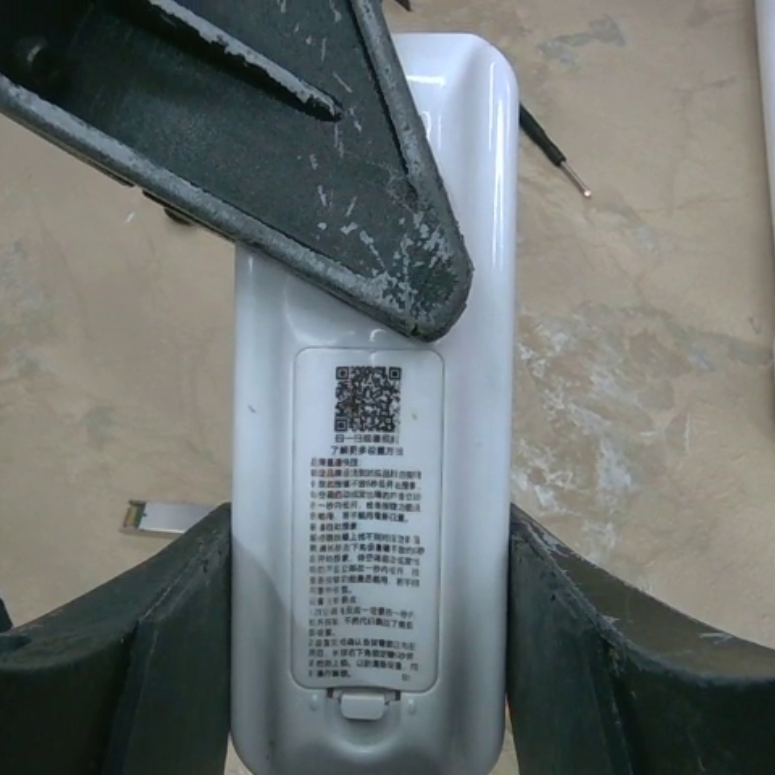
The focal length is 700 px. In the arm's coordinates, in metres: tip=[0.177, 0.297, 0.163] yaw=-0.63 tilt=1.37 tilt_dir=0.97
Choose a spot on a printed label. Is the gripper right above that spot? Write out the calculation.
Printed label: at (370, 391)
Spot straight below the gripper: (372, 521)
Error right in the image ≈ 0.006 m
Error up in the image ≈ 0.004 m
Image right, in the arm's axes = (cos(yaw), sin(yaw)) = (cos(-0.63), sin(-0.63)) = (0.808, -0.589)
Image up, in the arm's axes = (-sin(yaw), cos(yaw)) = (0.589, 0.808)
Move = error right × image right + error up × image up = 0.006 × (0.808, -0.589) + 0.004 × (0.589, 0.808) = (0.007, 0.000) m
New position = tip + move = (0.177, 0.297) + (0.007, 0.000) = (0.184, 0.297) m
Length of the move = √(0.007² + 0.000²) = 0.007 m
Lined up (within 0.02 m)? 0.007 < 0.02, so yes
